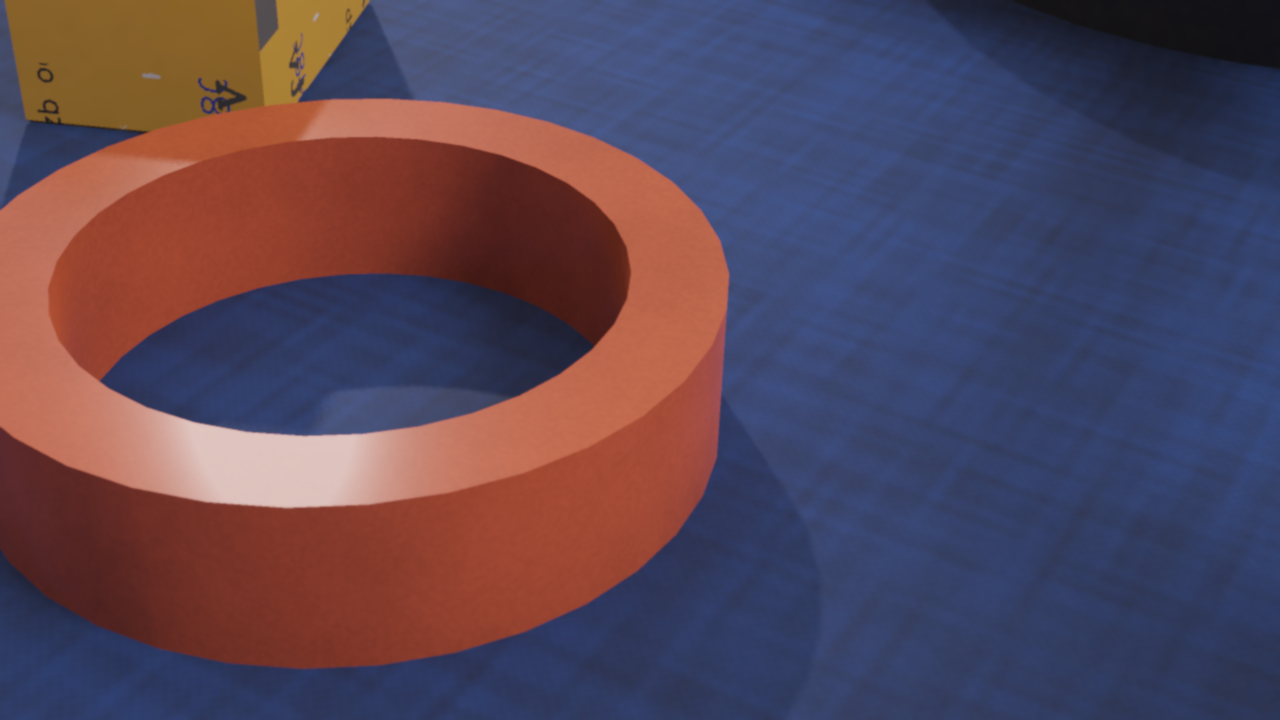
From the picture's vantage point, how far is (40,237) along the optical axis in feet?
0.788

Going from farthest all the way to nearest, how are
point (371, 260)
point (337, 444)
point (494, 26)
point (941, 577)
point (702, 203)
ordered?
point (494, 26)
point (702, 203)
point (371, 260)
point (941, 577)
point (337, 444)

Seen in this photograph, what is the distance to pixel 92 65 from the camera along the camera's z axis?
1.023 feet

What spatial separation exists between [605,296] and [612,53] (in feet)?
0.359

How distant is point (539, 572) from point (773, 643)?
29 mm

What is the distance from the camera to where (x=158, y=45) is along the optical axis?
0.308 metres

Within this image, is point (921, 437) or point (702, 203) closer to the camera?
point (921, 437)

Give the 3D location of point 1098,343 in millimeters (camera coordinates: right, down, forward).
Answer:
(70, -3, 270)

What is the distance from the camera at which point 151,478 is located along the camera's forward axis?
0.197 metres

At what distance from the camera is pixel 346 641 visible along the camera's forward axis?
0.206 metres

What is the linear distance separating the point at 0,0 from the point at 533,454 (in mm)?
219

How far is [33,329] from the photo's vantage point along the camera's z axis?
221 millimetres

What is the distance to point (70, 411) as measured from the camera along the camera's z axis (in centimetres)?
20.7

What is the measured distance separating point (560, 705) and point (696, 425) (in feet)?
0.136

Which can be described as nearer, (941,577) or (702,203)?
(941,577)

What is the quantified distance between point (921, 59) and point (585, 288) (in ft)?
0.404

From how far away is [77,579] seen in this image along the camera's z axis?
0.210 meters

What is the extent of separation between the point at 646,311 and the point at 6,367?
7.9cm

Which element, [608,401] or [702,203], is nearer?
[608,401]

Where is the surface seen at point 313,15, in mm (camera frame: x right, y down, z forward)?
(-61, -65, 333)

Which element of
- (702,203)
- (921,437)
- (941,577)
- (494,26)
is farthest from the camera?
(494,26)

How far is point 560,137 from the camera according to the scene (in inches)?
10.60

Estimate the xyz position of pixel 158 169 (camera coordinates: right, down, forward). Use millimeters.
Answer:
(-70, -28, 257)
